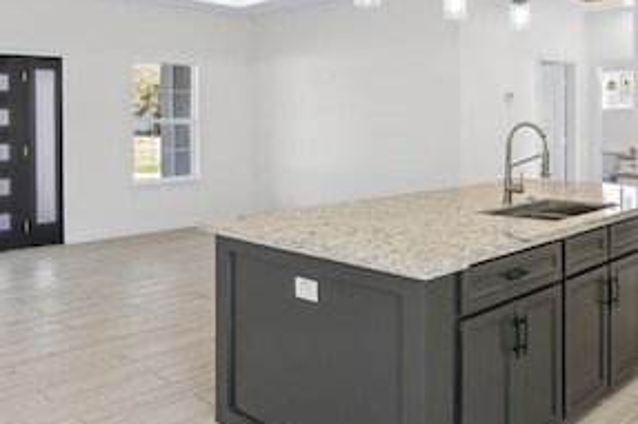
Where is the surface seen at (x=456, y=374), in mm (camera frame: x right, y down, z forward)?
(466, 528, 2339)

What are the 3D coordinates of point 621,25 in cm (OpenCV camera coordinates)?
(375, -231, 795)

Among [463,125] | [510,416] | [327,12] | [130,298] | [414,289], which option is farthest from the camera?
[327,12]

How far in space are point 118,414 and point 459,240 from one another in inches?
73.5

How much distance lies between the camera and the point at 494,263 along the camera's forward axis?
95.6 inches

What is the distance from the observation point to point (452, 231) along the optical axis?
102 inches

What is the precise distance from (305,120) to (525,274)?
5863 millimetres

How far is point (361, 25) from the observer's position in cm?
738

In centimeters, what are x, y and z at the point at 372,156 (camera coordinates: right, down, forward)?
(60, -64, 747)

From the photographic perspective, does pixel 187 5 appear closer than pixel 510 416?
No

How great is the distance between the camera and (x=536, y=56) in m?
7.36

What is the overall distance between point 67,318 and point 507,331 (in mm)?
3331

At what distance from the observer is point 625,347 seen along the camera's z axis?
3364 mm

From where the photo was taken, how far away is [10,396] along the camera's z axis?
355cm

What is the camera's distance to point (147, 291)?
5.49 meters

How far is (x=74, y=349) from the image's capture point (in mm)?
4207

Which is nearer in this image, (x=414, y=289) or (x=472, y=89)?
(x=414, y=289)

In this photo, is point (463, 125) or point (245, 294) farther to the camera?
point (463, 125)

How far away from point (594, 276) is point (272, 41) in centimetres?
635

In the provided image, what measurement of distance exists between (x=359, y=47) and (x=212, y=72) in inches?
81.9

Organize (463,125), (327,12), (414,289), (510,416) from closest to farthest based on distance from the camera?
(414,289), (510,416), (463,125), (327,12)

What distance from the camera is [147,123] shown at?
26.6 ft

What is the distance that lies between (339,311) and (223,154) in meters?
6.48
